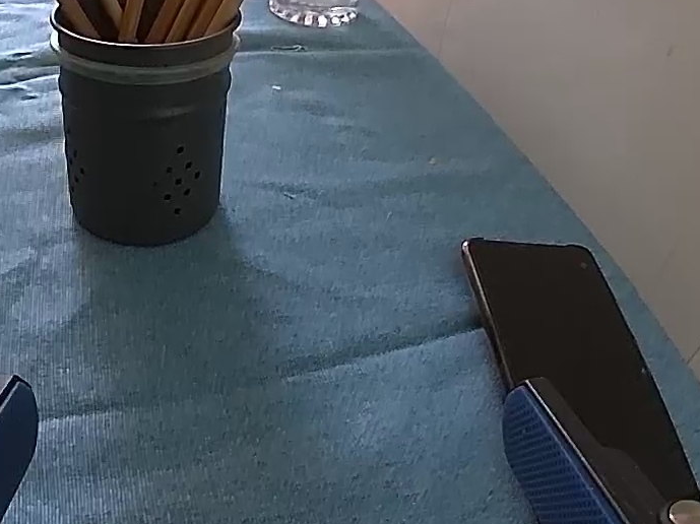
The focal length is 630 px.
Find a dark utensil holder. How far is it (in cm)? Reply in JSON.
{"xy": [141, 109], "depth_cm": 24.0}
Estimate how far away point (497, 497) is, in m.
0.195
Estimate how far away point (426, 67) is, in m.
0.470
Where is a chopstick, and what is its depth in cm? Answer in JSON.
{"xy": [74, 17], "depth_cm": 25.3}
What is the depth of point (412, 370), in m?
0.241
